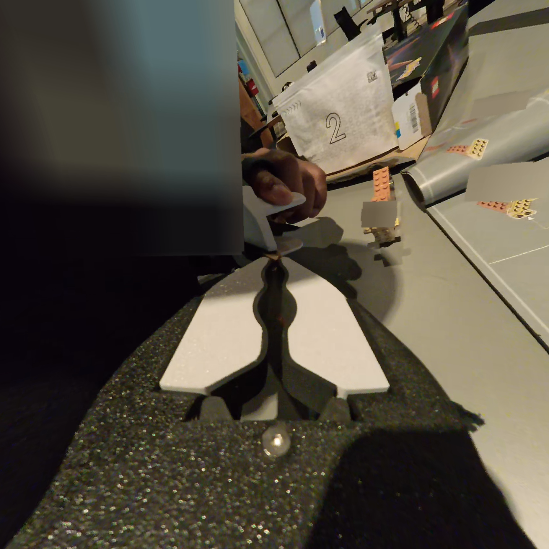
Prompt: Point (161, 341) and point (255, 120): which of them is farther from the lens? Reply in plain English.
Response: It's point (255, 120).

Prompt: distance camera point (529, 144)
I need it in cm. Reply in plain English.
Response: Depth: 19.7 centimeters.

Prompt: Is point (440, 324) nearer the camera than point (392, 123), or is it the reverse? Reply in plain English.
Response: The closer one is point (440, 324).

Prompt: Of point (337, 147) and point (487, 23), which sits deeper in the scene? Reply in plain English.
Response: Point (487, 23) is more distant.

